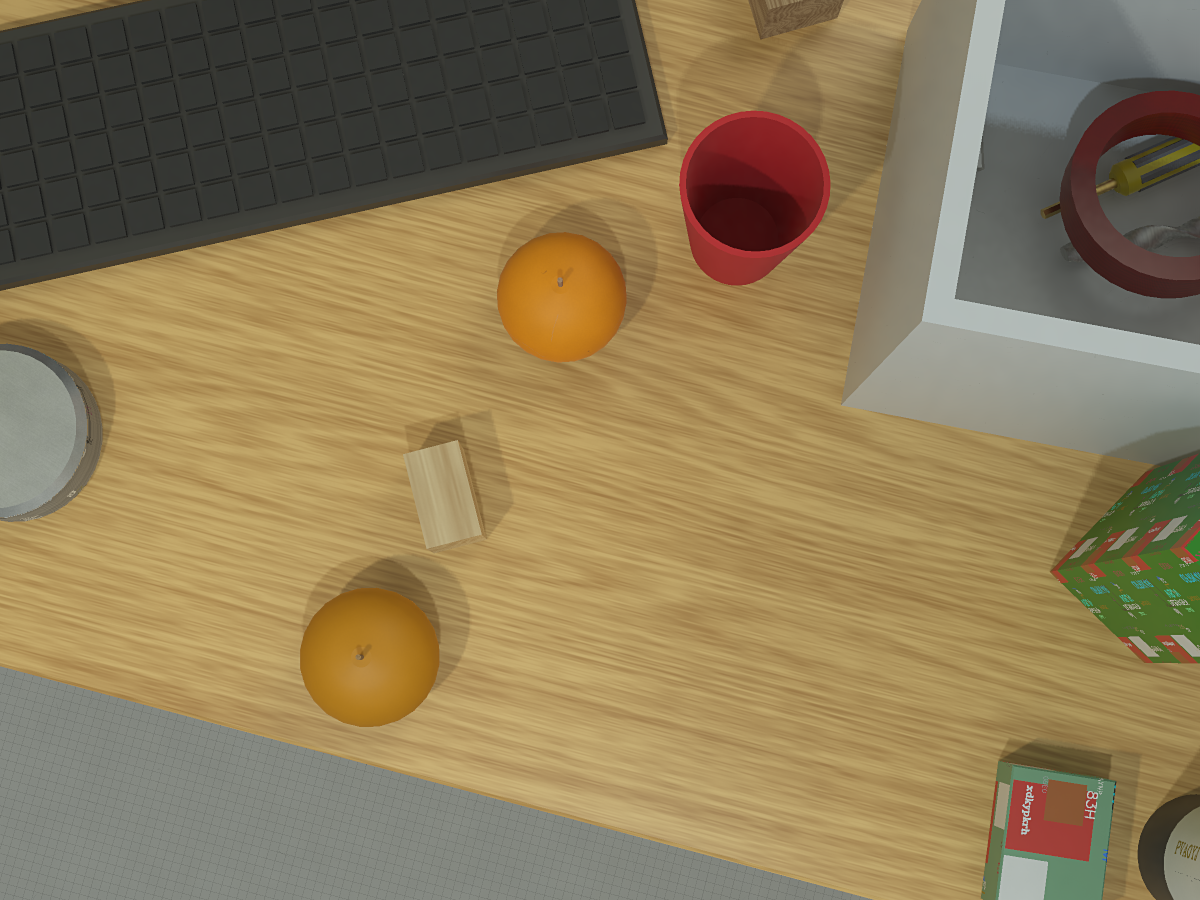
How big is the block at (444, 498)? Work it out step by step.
Real span: about 4.9 cm
Endpoints: (432, 447), (457, 546)
Span in the image = sqrt((457 - 432)^2 + (546 - 447)^2) = 102 px
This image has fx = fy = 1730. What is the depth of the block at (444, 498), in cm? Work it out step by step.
Depth = focal length * real span / span in the image = 1730 * 4.9 / 102 = 83.1 cm
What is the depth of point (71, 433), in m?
0.833
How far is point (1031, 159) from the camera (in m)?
0.882
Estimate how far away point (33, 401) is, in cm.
83.4
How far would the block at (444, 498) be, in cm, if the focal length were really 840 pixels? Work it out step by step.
Depth = focal length * real span / span in the image = 840 * 4.9 / 102 = 40.4 cm
